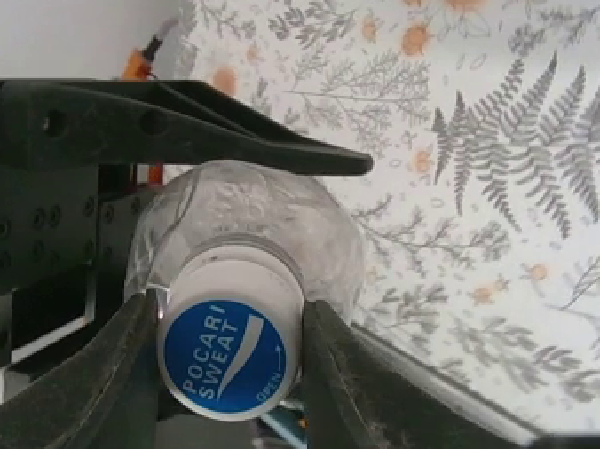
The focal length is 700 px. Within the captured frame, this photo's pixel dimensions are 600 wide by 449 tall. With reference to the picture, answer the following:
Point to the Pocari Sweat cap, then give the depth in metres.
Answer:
(229,359), 0.104 metres

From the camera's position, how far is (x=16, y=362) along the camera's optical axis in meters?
0.196

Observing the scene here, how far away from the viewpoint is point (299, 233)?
0.182 metres

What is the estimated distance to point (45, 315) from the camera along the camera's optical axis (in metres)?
0.222

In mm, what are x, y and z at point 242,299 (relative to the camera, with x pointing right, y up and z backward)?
(-11, -14, -135)

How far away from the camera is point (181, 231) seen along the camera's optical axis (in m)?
0.179

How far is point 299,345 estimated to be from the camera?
0.135 m

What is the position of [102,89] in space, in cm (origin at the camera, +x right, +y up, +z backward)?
(-6.0, 4.1, -20.7)

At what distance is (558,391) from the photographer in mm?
407

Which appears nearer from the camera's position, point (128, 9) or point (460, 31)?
point (460, 31)

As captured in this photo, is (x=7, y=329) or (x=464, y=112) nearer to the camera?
(x=7, y=329)

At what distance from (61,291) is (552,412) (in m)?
0.300

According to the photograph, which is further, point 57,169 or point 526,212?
point 526,212

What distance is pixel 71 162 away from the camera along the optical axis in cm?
18.9

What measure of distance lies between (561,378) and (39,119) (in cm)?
33.2

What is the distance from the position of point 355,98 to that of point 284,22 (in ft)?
0.360

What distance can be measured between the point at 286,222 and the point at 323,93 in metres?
0.379

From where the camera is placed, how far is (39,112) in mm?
178
